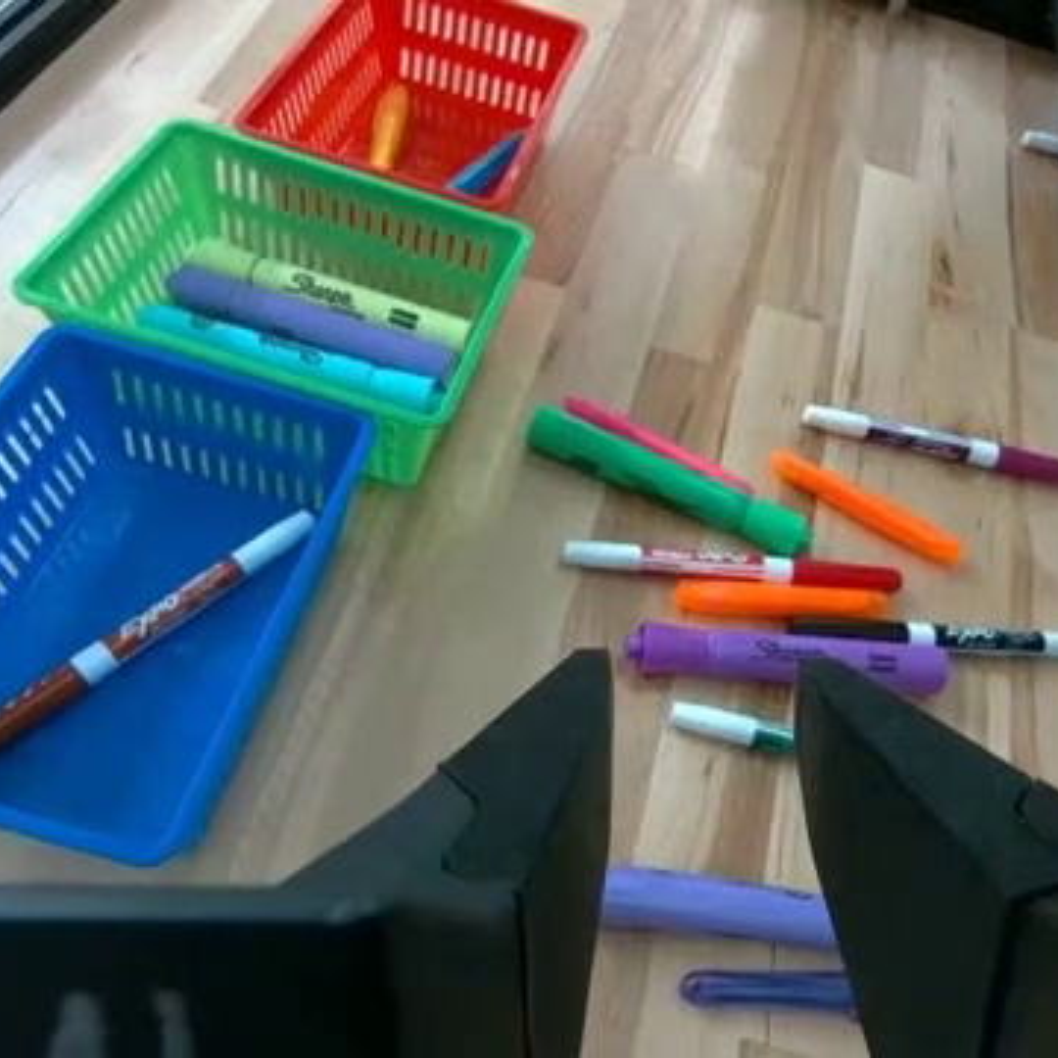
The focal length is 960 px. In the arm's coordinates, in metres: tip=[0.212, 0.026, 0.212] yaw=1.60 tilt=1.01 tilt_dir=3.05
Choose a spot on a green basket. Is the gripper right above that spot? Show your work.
Green basket: pixel (86, 263)
Going straight down, the gripper lands at: (538, 1041)
Gap right in the image ≈ -0.184 m
Gap up in the image ≈ 0.234 m
Image right, in the arm's axes = (cos(yaw), sin(yaw)) = (cos(1.60), sin(1.60)) = (-0.029, 1.000)
Image up, in the arm's axes = (-sin(yaw), cos(yaw)) = (-1.000, -0.029)
Move = gap right × image right + gap up × image up = -0.184 × (-0.029, 1.000) + 0.234 × (-1.000, -0.029) = (-0.229, -0.191) m
Target = tip + move = (0.212, 0.026) + (-0.229, -0.191) = (-0.017, -0.165) m
Distance to move = √((-0.229)² + (-0.191)²) = 0.298 m
Lined up (within 0.02 m)? 0.298 ≥ 0.02, so no
